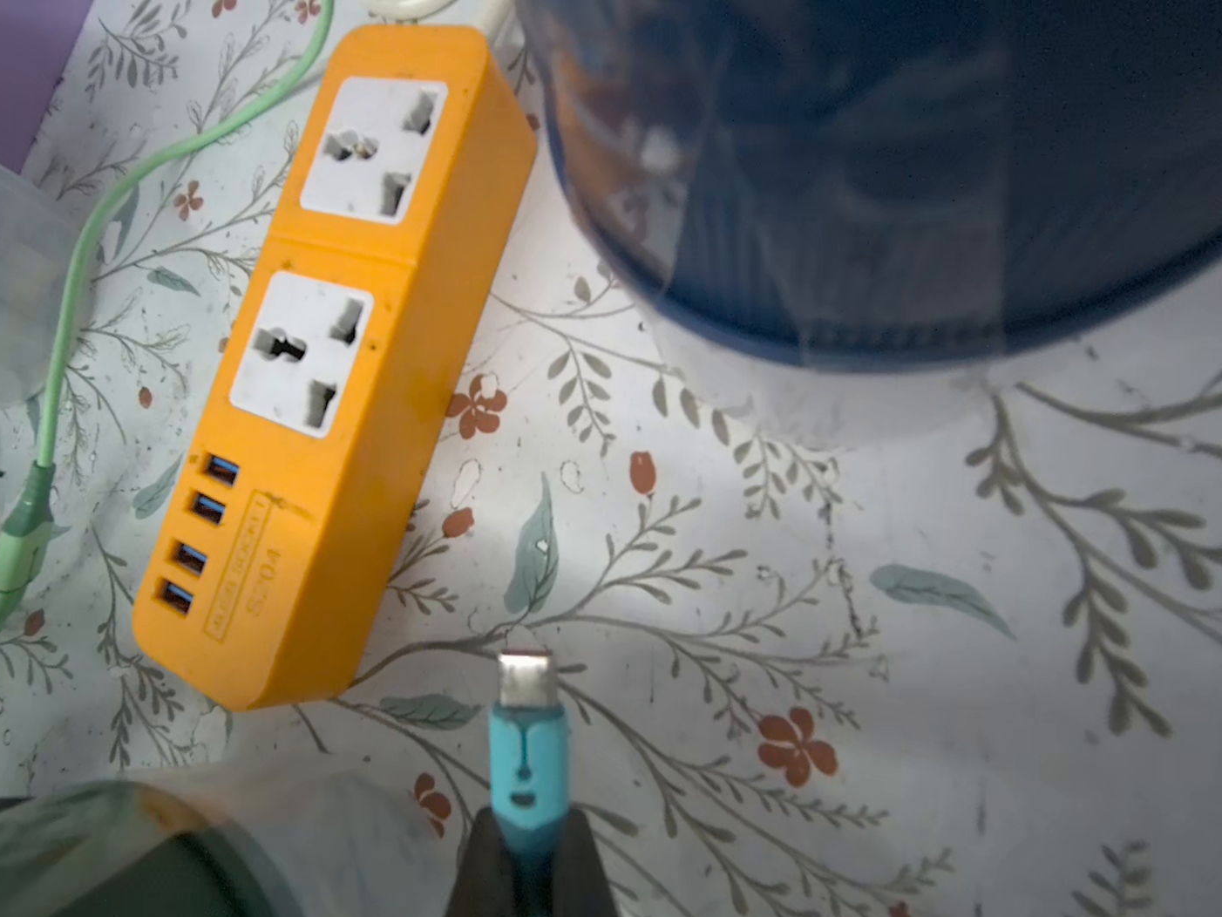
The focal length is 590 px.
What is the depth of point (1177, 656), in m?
0.10
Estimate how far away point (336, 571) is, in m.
0.14
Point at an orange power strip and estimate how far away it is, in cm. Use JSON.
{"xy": [308, 455], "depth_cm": 13.8}
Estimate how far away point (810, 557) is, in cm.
12.3
